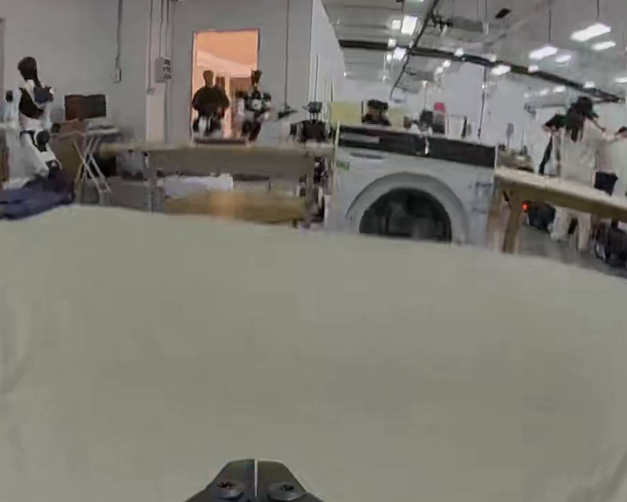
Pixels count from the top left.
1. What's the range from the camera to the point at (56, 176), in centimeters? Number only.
322.7
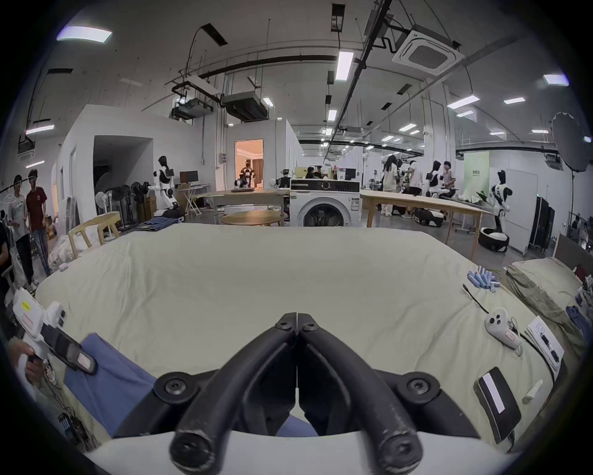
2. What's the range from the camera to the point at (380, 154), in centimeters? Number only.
660.4
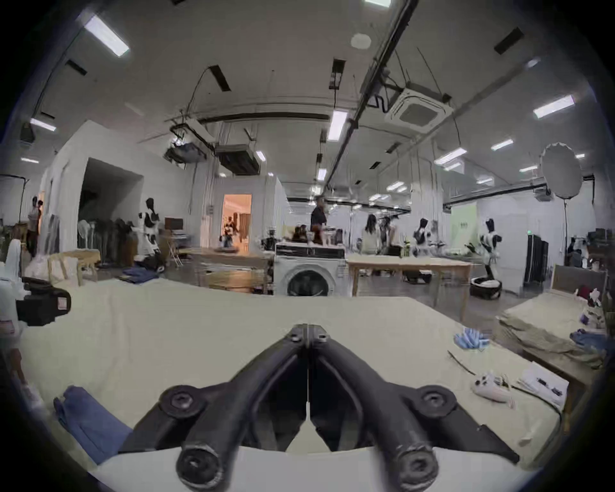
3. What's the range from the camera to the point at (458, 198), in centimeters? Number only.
568.3
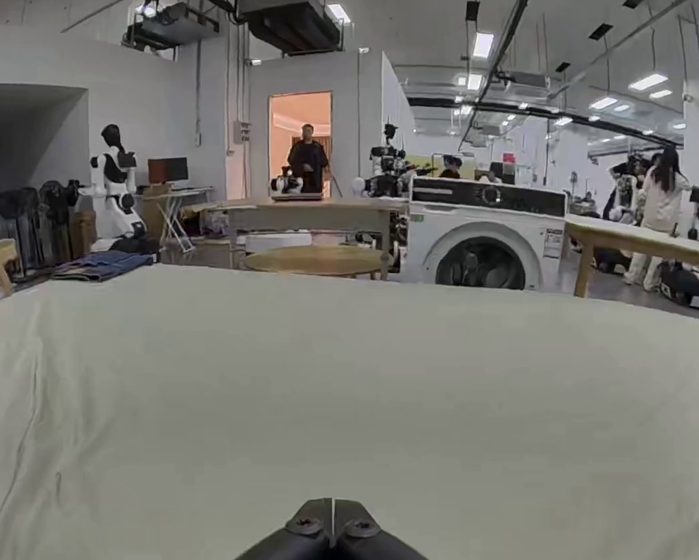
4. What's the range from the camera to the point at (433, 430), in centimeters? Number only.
36.6
